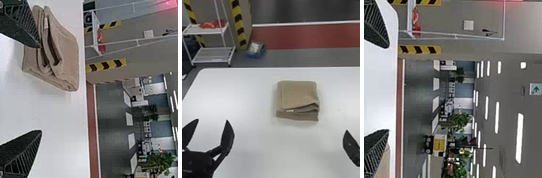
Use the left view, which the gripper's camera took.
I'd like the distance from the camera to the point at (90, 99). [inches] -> About 121.2 in from the camera.
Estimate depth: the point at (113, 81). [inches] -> The camera is 118.0 in from the point at (113, 81).
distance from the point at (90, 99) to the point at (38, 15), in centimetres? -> I'd say 272.6 cm.
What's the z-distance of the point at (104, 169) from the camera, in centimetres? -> Looks like 329.7 cm.
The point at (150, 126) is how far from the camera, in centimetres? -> Its depth is about 1348.0 cm.
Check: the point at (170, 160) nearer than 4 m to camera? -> no
